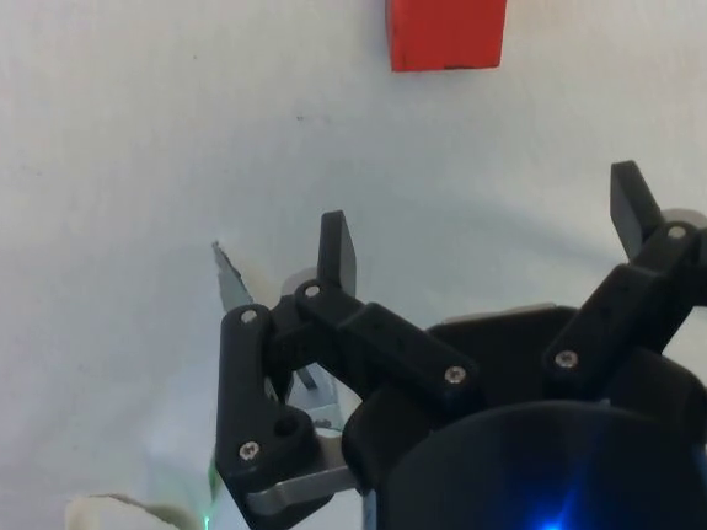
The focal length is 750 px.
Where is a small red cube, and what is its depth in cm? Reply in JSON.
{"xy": [446, 33], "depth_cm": 32.5}
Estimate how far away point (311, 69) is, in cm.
38.5
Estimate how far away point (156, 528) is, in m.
0.638
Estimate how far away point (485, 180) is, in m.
0.441
